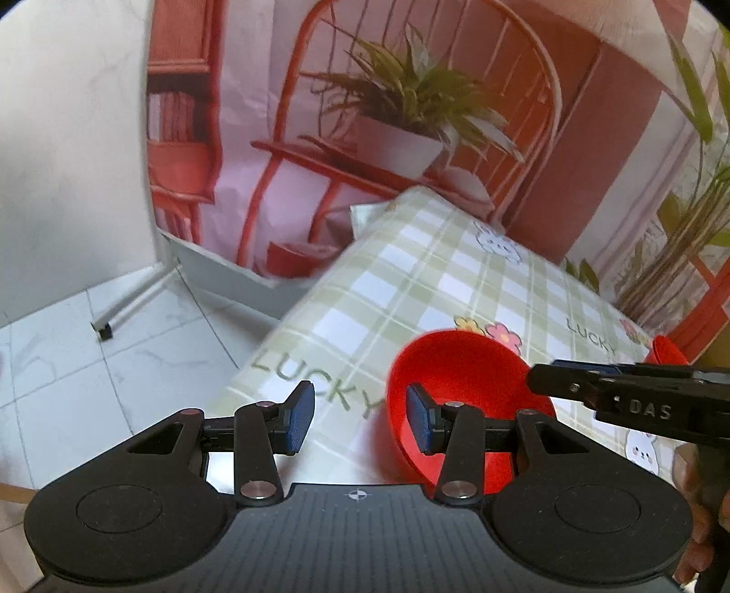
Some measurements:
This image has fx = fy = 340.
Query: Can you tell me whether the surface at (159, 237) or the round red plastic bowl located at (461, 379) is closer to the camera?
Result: round red plastic bowl located at (461, 379)
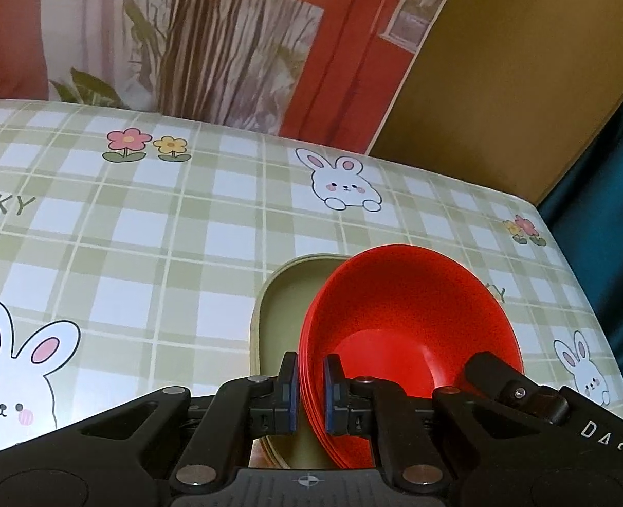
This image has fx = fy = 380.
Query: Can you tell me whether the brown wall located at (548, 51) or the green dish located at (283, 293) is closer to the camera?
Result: green dish
